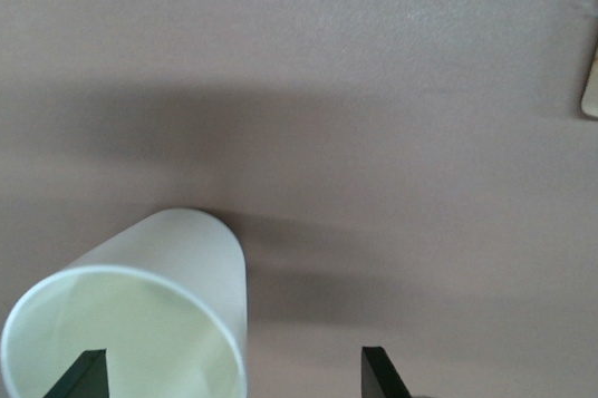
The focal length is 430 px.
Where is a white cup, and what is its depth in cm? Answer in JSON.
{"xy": [155, 297], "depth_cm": 20.3}
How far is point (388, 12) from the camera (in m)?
0.168
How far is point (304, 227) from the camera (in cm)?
19.8
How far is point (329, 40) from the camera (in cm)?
17.3
